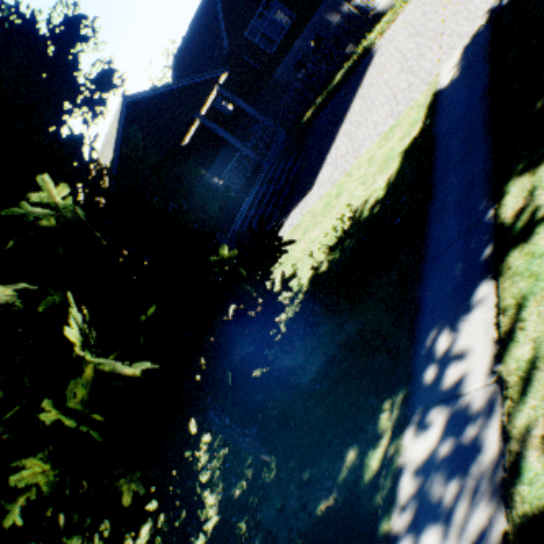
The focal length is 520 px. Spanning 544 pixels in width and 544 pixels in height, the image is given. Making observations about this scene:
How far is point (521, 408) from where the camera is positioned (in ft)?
13.6

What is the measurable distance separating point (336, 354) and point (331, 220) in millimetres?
4933

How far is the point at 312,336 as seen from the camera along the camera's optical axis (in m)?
9.08

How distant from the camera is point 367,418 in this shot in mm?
6144

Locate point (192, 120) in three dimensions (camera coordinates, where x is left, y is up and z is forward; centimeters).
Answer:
(334, 633, 2144)

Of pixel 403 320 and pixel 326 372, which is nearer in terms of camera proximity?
pixel 403 320

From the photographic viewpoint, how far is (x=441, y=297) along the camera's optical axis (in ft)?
19.8

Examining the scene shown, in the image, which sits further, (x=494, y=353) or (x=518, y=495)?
(x=494, y=353)

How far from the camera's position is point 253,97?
39.3m

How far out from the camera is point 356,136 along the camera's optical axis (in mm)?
14687

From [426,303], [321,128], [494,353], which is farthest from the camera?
[321,128]

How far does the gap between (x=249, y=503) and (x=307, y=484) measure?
1399mm

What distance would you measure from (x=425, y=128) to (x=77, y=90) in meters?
40.3

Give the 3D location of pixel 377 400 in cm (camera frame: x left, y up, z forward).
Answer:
(-120, -147, 618)

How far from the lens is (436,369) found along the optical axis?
5.35 meters

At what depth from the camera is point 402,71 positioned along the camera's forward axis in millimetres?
14360

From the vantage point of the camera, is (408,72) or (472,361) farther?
(408,72)

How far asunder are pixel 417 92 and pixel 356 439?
8.67m

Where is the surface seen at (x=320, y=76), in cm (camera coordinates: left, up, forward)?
(-272, 1131, 3004)

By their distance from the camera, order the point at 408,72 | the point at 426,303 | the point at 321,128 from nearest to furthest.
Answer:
the point at 426,303, the point at 408,72, the point at 321,128

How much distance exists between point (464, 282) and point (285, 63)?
2990cm

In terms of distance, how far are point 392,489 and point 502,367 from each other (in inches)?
58.0

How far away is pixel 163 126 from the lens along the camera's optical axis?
1904cm
